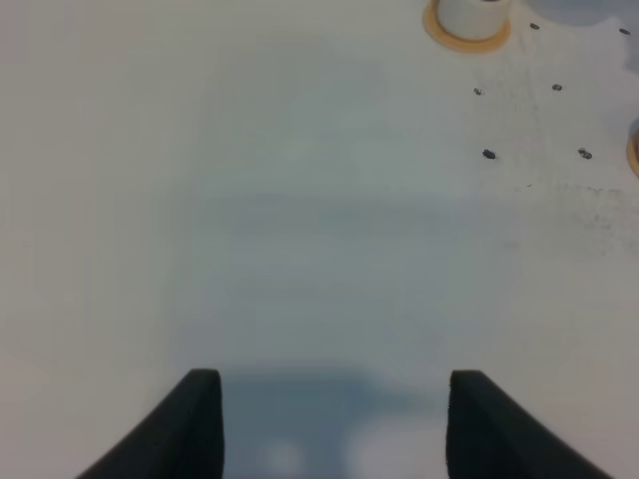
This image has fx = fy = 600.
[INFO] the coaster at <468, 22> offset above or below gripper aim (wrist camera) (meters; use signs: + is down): -0.048
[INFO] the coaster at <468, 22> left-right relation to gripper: right
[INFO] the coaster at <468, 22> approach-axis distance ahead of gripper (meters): 0.388
